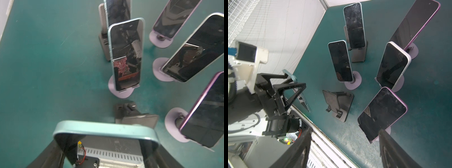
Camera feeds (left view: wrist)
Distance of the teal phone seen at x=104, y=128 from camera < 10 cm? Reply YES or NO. YES.
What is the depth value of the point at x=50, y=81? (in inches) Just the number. 11.7
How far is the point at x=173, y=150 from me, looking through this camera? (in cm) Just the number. 28.1
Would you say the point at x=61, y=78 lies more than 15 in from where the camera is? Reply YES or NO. NO.
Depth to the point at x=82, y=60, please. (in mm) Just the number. 326
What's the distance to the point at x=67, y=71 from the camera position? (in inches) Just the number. 12.2
